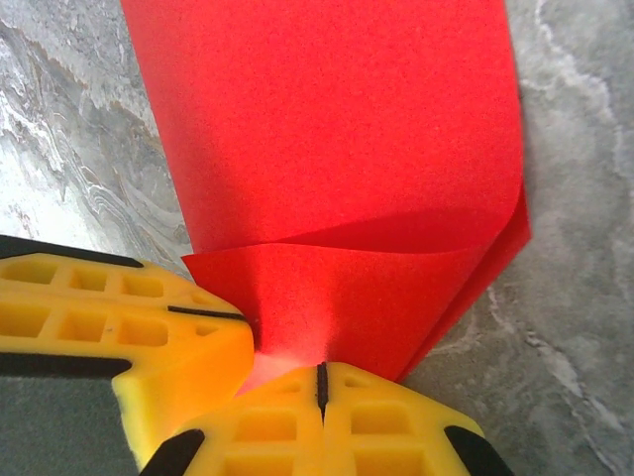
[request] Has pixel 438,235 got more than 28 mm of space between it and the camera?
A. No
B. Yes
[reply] B. Yes
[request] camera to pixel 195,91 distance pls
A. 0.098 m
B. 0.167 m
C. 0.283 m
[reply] A. 0.098 m
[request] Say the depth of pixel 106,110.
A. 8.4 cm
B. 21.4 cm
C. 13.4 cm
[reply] C. 13.4 cm
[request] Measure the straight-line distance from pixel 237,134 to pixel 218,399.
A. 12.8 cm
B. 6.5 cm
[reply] B. 6.5 cm
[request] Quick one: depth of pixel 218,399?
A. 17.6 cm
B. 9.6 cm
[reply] B. 9.6 cm
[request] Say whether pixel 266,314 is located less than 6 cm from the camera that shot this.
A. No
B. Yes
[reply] A. No
